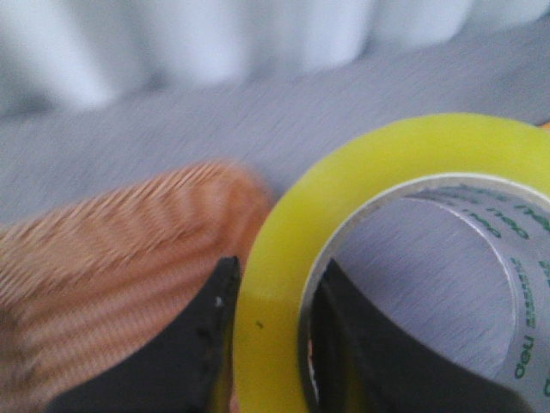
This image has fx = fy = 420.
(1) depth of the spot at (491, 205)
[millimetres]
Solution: 113
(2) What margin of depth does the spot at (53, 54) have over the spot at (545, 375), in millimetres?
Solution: 250
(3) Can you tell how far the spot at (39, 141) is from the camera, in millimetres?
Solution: 393
